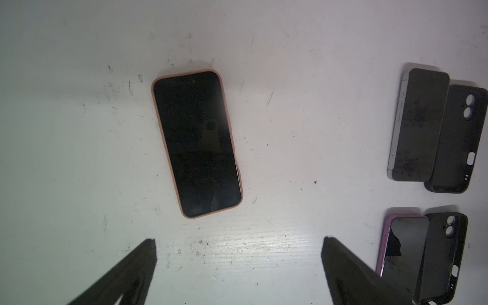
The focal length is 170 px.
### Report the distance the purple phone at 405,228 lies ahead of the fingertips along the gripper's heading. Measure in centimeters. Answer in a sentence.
The approach-axis offset between the TCP and the purple phone at 405,228 is 11.5 centimeters.

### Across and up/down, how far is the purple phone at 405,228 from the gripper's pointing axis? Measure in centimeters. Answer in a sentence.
To center the purple phone at 405,228 on the tool axis, the gripper moves 24.7 centimeters to the right and 12.3 centimeters down.

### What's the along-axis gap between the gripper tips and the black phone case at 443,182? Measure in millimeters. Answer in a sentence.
Ignoring sideways offset, the black phone case at 443,182 is ahead of the fingertips along the tool axis by 150 millimeters.

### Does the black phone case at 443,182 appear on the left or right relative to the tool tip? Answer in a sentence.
From the hand's current position, the black phone case at 443,182 is to the right.

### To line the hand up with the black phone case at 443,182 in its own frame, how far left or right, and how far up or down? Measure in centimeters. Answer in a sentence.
The in-plane displacement from the gripper axis to the black phone case at 443,182 amounts to 31.5 centimeters to the right and 7.2 centimeters down.

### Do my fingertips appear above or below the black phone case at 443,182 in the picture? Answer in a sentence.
In the picture, the fingertips are below the black phone case at 443,182.

